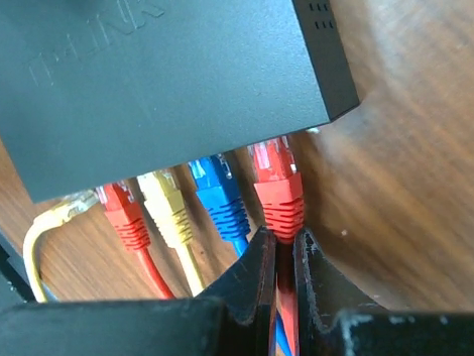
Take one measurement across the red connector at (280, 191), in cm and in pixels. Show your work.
Real size ~ 1.4 cm
Opposite edges: (259, 197), (301, 186)
Size in pixels = sqrt((301 - 259)**2 + (197 - 186)**2) = 43 px
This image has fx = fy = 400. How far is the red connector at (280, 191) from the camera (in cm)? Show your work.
Depth = focal length * real size / size in pixels = 400 * 1.4 / 43 = 13.0 cm
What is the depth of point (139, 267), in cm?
20.7
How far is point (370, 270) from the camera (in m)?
0.143
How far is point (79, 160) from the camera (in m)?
0.145
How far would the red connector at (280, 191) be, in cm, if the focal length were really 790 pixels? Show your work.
Depth = focal length * real size / size in pixels = 790 * 1.4 / 43 = 25.7 cm
